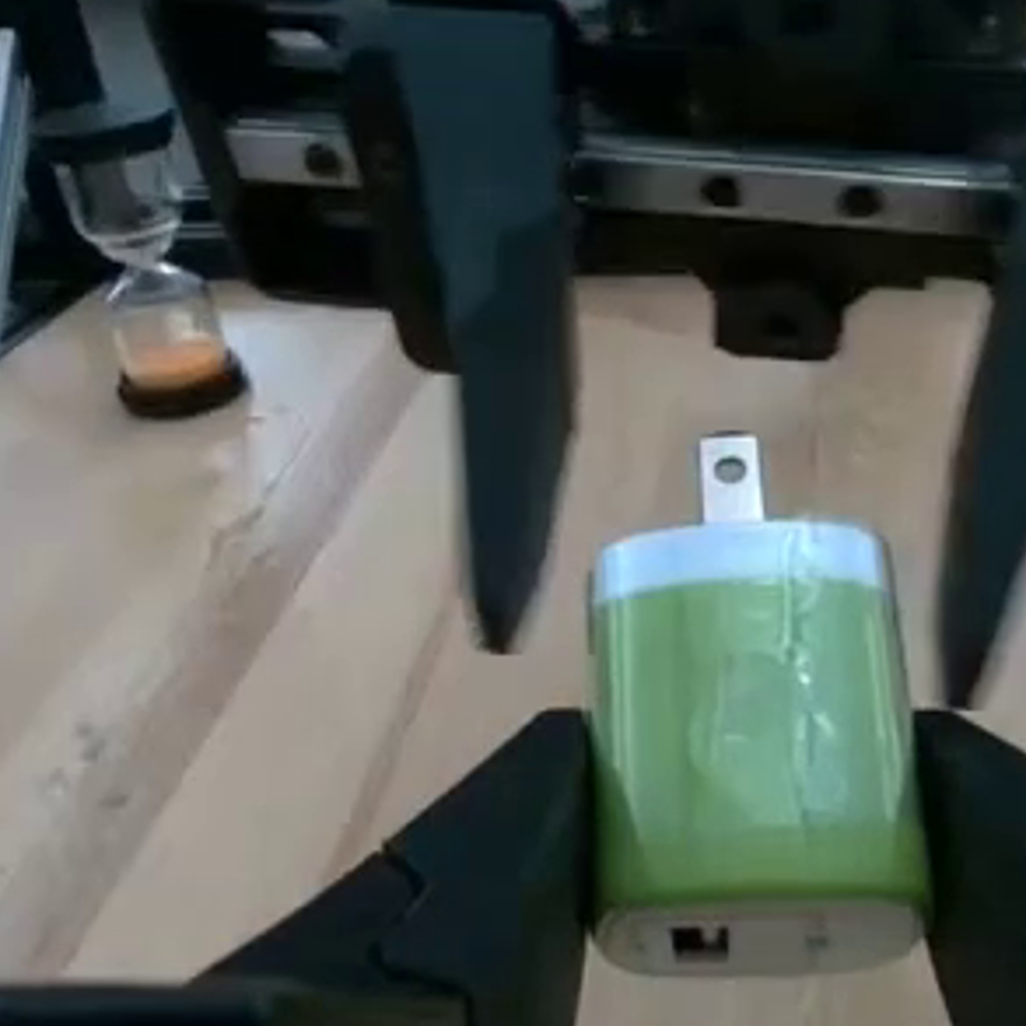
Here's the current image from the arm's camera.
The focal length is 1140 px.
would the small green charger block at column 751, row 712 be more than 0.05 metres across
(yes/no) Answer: no
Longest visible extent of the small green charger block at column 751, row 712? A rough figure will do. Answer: That's around 4 centimetres.
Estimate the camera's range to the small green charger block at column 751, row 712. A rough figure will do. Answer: About 10 centimetres from the camera.
